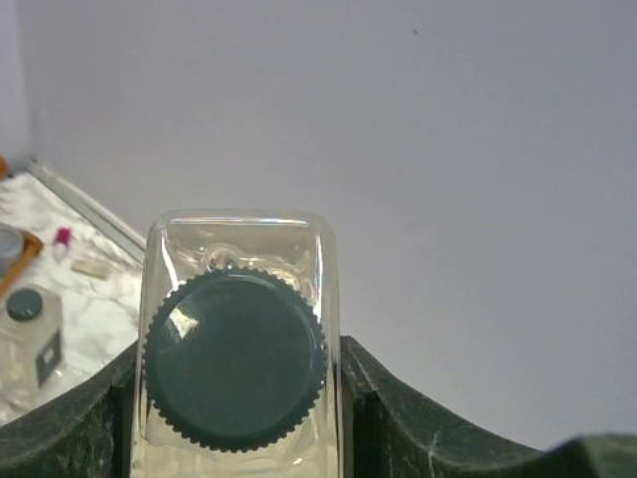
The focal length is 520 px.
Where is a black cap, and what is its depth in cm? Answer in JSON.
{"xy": [234, 361], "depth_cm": 9.6}
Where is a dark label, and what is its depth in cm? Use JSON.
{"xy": [48, 358], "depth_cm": 61.0}
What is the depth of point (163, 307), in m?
0.100
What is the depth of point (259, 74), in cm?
58.1
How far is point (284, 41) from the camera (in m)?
0.541
